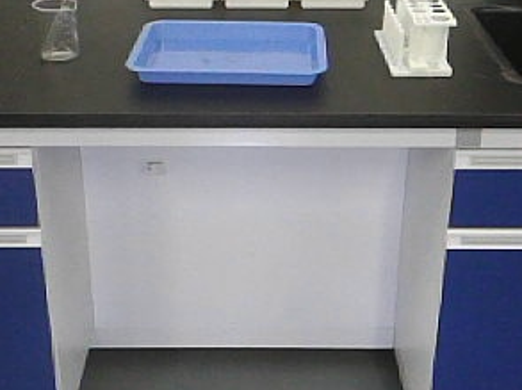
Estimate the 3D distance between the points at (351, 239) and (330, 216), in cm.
7.2
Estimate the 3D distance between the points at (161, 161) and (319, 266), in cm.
40.8
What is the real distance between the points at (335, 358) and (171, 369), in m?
0.370
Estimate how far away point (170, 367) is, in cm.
197.8
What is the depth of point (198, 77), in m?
1.431
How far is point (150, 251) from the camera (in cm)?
185.9
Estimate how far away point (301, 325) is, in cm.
192.8
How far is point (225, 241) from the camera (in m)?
1.850
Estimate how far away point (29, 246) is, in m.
1.451
